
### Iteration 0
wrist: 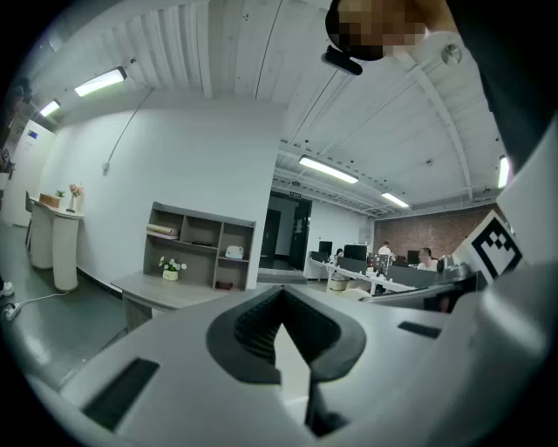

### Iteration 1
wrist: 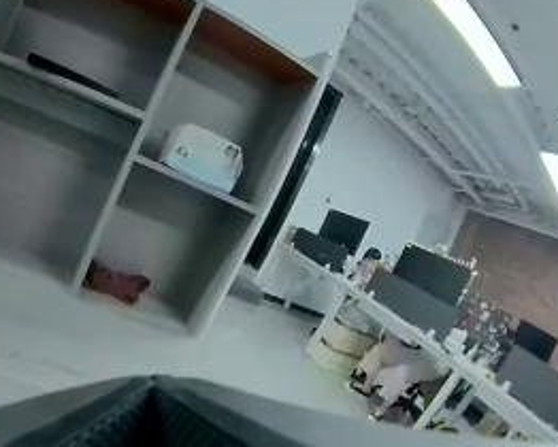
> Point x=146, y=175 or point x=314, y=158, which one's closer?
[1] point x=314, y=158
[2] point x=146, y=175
[2] point x=146, y=175
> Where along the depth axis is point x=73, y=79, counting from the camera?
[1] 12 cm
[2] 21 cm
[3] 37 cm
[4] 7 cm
[3] 37 cm
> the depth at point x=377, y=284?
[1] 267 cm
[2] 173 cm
[1] 267 cm
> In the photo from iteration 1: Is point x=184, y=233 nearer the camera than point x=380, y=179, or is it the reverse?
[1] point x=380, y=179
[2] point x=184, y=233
[2] point x=184, y=233
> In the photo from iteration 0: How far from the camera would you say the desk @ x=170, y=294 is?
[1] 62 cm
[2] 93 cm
[1] 62 cm
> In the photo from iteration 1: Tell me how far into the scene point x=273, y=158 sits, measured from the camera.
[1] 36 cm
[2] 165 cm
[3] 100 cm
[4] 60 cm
[4] 60 cm
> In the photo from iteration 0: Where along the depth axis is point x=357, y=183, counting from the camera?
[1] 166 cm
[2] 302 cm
[2] 302 cm
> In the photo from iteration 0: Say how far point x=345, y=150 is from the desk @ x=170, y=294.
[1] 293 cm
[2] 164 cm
[1] 293 cm
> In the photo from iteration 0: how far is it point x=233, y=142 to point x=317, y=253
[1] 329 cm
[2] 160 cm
[1] 329 cm
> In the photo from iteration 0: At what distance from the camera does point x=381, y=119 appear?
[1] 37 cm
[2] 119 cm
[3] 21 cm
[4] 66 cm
[2] 119 cm
